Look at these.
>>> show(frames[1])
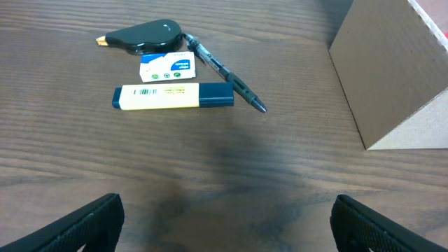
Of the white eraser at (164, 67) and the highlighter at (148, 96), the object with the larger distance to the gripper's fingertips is the white eraser.
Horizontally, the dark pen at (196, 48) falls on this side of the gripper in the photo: left
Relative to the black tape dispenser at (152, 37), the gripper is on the right.
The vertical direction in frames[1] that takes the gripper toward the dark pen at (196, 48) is up.
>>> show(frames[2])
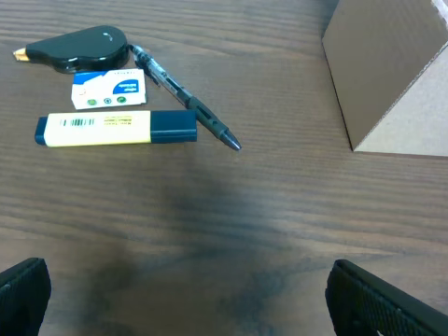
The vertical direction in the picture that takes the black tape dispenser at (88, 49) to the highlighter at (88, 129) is down.
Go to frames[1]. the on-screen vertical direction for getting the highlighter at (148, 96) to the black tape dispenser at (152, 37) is up
